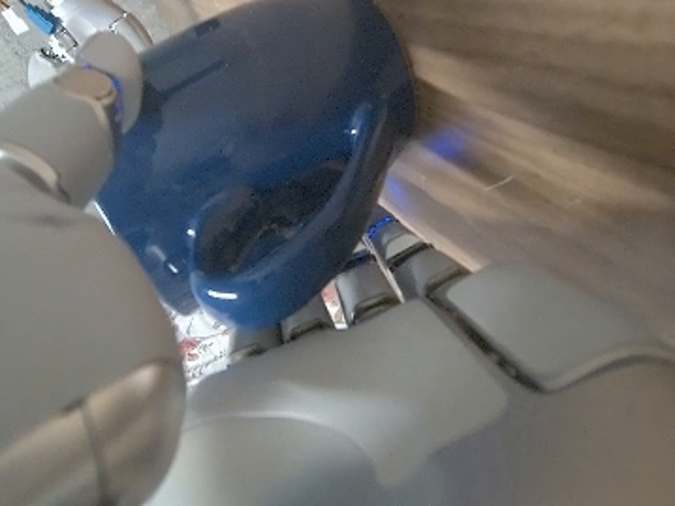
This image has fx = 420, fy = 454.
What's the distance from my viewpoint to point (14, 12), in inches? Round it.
Close to 14 in.
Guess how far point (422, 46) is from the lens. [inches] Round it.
Depth: 5 in.
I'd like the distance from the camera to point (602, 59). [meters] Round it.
0.09 m or so.
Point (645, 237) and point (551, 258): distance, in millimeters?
Around 34 mm.
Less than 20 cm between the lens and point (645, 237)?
Yep
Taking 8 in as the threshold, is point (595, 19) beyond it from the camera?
Nope
